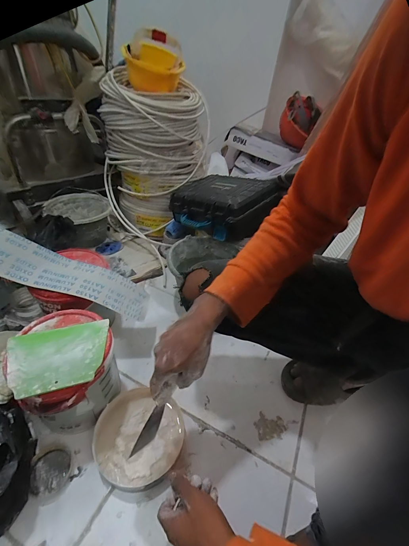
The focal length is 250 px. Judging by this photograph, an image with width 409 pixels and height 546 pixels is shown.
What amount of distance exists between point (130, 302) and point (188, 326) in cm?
32.3

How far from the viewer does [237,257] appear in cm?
39.1

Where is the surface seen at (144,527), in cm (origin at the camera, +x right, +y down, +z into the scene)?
(-10.3, 43.7, 42.7)

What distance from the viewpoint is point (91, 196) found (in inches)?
41.48

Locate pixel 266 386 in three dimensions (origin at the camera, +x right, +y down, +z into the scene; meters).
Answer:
(0.160, 0.294, 0.646)

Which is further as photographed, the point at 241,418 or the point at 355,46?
the point at 355,46

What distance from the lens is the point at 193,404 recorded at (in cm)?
58.9

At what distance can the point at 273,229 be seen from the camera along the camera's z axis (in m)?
0.381

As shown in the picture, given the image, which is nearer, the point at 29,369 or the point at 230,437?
the point at 29,369

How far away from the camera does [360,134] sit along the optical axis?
238mm

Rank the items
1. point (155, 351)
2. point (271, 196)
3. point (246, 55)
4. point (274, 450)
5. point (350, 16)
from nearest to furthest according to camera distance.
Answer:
point (155, 351)
point (274, 450)
point (271, 196)
point (350, 16)
point (246, 55)

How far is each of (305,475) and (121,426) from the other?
39.3 cm

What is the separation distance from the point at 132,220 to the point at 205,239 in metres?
0.374

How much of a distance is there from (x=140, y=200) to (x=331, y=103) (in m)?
0.820

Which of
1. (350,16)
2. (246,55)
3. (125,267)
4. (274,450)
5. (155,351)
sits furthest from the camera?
(246,55)

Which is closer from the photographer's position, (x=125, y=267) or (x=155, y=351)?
(x=155, y=351)

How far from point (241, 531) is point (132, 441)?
25.8 cm

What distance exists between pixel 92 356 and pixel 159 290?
0.430 meters

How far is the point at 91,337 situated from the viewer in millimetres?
475

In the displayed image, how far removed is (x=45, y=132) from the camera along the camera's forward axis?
0.960 meters

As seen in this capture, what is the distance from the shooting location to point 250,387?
64.3cm

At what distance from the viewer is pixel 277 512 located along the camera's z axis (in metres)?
0.470

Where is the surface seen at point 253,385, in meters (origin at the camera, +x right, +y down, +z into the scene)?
(0.129, 0.292, 0.649)
